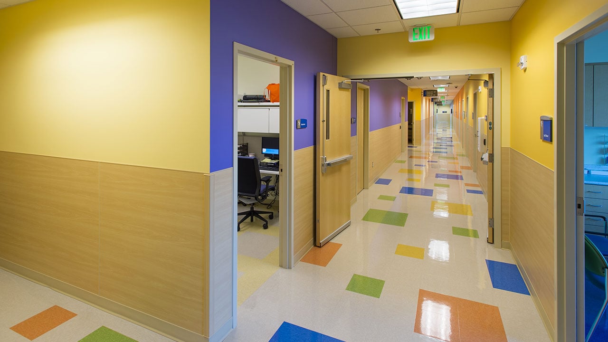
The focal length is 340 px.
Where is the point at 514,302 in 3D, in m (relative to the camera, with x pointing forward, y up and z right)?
(2.87, -1.10, 1.75)

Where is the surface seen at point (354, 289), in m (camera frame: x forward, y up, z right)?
(3.09, -1.07, 0.45)

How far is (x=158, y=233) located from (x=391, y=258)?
2.46 m

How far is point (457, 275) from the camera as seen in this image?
3377mm

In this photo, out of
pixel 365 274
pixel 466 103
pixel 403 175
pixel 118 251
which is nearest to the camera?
pixel 118 251

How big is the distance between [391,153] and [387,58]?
6.44 metres

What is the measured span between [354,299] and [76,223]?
2397 millimetres

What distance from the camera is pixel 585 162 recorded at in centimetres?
368

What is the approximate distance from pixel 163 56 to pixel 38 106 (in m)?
1.59

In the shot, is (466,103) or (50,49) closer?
(50,49)

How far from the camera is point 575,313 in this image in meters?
2.17

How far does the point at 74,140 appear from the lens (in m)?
2.81

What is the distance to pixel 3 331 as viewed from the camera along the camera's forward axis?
2471 mm

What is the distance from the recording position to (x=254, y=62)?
575cm

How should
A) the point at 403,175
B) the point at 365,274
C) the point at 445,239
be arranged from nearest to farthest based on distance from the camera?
the point at 365,274 < the point at 445,239 < the point at 403,175

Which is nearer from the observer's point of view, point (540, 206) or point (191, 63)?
point (191, 63)

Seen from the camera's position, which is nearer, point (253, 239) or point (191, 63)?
point (191, 63)

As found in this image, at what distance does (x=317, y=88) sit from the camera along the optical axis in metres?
3.91

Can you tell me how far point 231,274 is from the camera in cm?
251

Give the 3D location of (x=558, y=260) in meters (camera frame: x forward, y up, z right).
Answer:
(2.23, -0.58, 1.65)

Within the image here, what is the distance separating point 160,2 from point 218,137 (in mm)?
981

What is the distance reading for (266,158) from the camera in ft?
18.2

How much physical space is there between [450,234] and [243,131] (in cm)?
336
